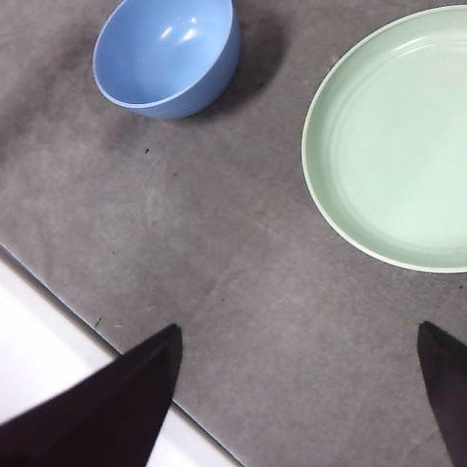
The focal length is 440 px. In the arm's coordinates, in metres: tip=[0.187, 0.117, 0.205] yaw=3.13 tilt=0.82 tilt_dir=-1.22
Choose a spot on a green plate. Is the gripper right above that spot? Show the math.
Green plate: pixel (452, 133)
Where the gripper would land: (397, 379)
Gap right in the image ≈ 0.053 m
Gap up in the image ≈ 0.170 m
Image right, in the arm's axes = (cos(yaw), sin(yaw)) = (cos(3.13), sin(3.13)) = (-1.000, 0.012)
Image up, in the arm's axes = (-sin(yaw), cos(yaw)) = (-0.012, -1.000)
Move = gap right * image right + gap up * image up = 0.053 * (-1.000, 0.012) + 0.170 * (-0.012, -1.000) = (-0.055, -0.169) m
Target = tip + move = (0.187, 0.117) + (-0.055, -0.169) = (0.132, -0.052) m
Length of the move = sqrt((-0.055)^2 + (-0.169)^2) = 0.178 m
Lined up (within 0.02 m)? 0.178 >= 0.02, so no
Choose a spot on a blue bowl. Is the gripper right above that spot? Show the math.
Blue bowl: pixel (165, 55)
Where the gripper would land: (397, 379)
Gap right in the image ≈ -0.195 m
Gap up in the image ≈ 0.296 m
Image right, in the arm's axes = (cos(yaw), sin(yaw)) = (cos(3.13), sin(3.13)) = (-1.000, 0.012)
Image up, in the arm's axes = (-sin(yaw), cos(yaw)) = (-0.012, -1.000)
Move = gap right * image right + gap up * image up = -0.195 * (-1.000, 0.012) + 0.296 * (-0.012, -1.000) = (0.191, -0.298) m
Target = tip + move = (0.187, 0.117) + (0.191, -0.298) = (0.378, -0.181) m
Length of the move = sqrt(0.191^2 + (-0.298)^2) = 0.354 m
Lined up (within 0.02 m)? 0.354 >= 0.02, so no
